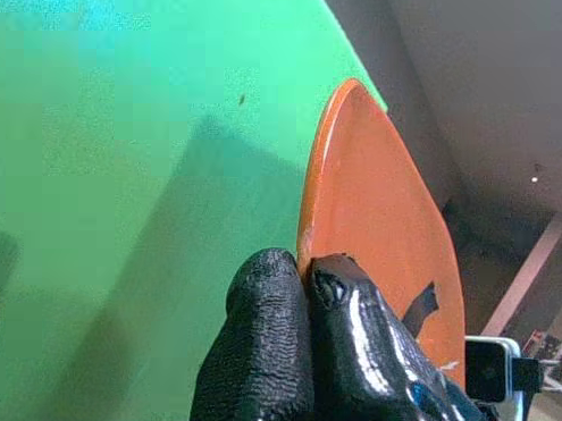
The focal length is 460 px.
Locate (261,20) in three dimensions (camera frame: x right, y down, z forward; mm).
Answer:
(-17, -162, 401)

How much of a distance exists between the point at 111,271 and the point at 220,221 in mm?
125

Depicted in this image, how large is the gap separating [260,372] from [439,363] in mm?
212

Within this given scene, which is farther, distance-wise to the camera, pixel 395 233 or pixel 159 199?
pixel 159 199

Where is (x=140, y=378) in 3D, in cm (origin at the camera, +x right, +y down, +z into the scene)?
(-14.7, 17.5, 46.7)

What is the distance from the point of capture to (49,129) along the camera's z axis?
293 millimetres

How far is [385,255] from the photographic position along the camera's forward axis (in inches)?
6.92

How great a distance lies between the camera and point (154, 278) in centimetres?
42.5

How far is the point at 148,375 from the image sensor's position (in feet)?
1.556

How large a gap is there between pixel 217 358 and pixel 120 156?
30.4cm

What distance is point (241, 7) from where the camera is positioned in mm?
377

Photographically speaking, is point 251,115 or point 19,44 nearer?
point 19,44

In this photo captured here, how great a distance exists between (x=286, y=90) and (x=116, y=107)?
0.192m

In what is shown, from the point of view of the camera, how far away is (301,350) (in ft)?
0.217

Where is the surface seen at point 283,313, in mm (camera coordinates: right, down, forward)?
(0, 16, 70)

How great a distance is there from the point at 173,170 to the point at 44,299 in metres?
0.142

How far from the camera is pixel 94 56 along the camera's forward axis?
0.978 ft

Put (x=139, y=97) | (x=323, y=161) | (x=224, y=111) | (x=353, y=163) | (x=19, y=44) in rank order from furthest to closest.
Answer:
(x=224, y=111) > (x=139, y=97) > (x=19, y=44) > (x=353, y=163) > (x=323, y=161)

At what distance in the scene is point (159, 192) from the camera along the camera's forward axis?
0.388m

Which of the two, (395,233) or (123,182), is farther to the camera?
(123,182)

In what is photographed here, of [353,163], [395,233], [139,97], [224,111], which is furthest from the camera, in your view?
[224,111]

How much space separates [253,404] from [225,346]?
12 millimetres

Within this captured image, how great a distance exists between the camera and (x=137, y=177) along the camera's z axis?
36.4 centimetres
